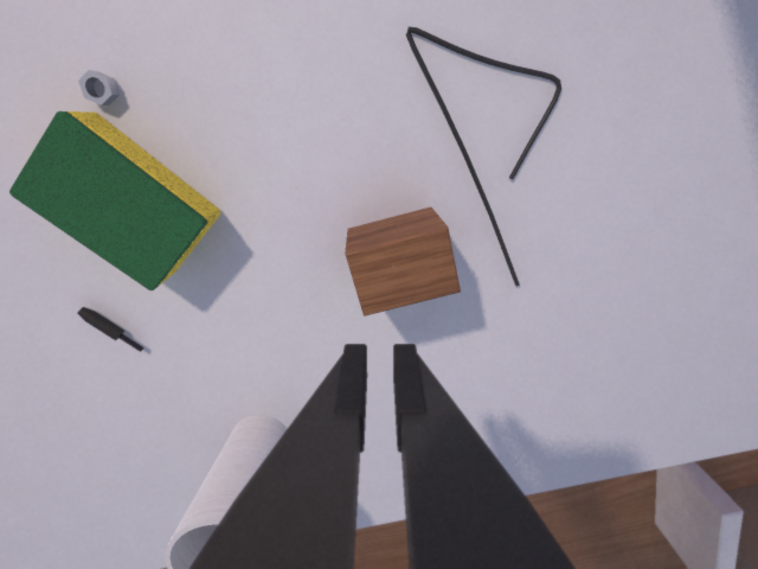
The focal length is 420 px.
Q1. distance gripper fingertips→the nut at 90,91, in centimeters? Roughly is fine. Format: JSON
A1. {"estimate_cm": 24}

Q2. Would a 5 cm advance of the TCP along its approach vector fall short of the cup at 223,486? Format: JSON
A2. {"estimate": true}

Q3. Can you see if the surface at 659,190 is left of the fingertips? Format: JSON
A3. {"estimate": false}

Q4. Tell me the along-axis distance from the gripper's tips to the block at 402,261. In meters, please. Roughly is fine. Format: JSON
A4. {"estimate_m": 0.11}

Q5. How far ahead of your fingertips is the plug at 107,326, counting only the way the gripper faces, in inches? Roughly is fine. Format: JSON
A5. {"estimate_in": 6}

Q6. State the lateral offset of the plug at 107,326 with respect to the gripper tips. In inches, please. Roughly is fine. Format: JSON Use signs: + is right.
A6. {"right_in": -8}

